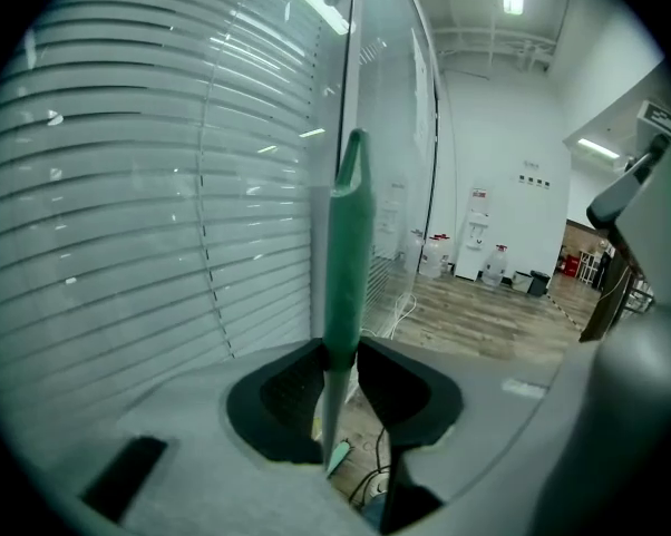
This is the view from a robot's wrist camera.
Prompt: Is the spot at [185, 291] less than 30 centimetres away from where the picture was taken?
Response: yes

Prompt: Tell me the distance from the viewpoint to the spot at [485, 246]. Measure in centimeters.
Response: 178 centimetres

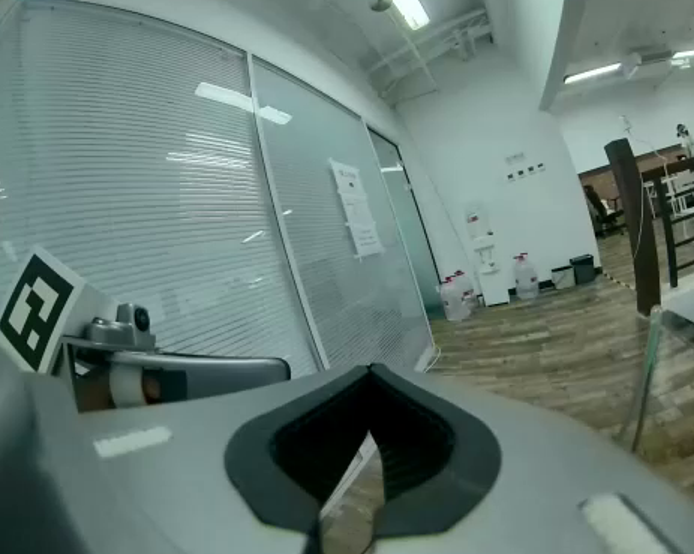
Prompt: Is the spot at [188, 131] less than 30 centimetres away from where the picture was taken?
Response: no

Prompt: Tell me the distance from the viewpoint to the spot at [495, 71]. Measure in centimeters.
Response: 187 centimetres

